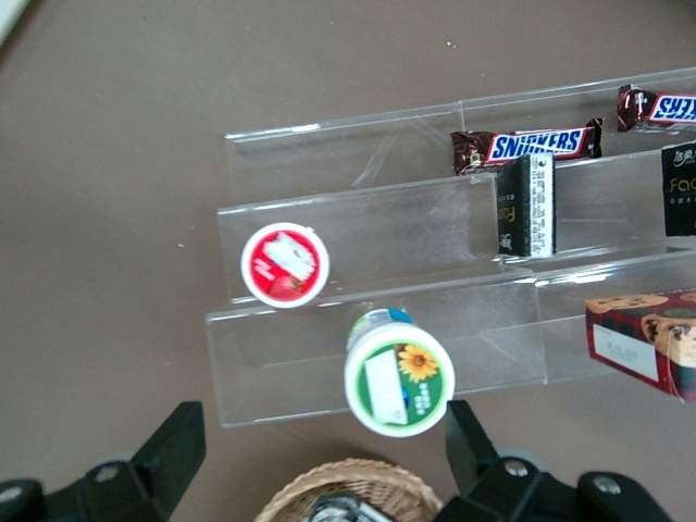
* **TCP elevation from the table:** 11.1 in
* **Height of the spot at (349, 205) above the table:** 3.3 in
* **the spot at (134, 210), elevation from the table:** 0.0 in
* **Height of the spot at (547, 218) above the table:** 5.6 in
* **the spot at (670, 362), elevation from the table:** 9.0 in
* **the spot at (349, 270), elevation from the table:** 3.2 in
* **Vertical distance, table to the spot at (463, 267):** 3.1 in
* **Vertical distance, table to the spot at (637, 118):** 1.8 in
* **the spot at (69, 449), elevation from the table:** 0.0 in
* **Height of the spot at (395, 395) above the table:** 9.2 in
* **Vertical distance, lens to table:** 17.2 in
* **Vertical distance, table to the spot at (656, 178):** 3.1 in
